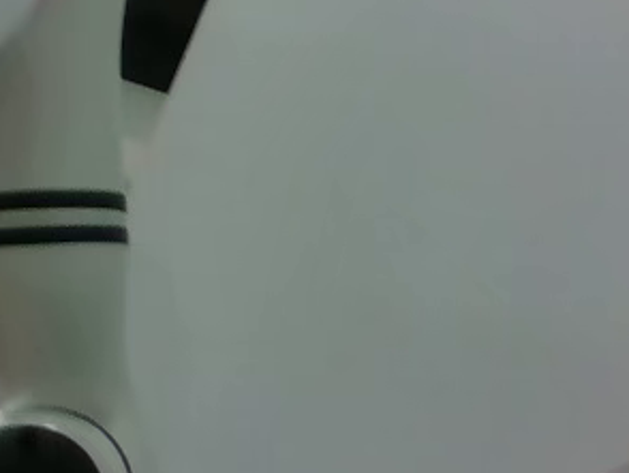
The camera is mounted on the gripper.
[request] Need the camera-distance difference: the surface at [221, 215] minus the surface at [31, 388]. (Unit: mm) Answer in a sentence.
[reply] The surface at [221, 215] is more remote from the camera than the surface at [31, 388] by 410 mm.
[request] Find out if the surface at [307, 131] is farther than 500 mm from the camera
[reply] yes
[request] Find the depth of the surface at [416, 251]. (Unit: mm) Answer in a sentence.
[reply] Along the camera's viewing axis, the surface at [416, 251] is 822 mm out.
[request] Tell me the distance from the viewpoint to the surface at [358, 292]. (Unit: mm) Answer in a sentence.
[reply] The surface at [358, 292] lies at roughly 815 mm from the camera.
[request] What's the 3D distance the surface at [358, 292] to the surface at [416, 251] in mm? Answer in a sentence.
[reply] The segment joining the surface at [358, 292] and the surface at [416, 251] has a length of 45 mm.
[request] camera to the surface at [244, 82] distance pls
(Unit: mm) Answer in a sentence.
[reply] The surface at [244, 82] sits 875 mm from the camera.
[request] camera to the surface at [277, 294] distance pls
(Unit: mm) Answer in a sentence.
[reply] From the viewpoint of this photo, the surface at [277, 294] is 818 mm away.
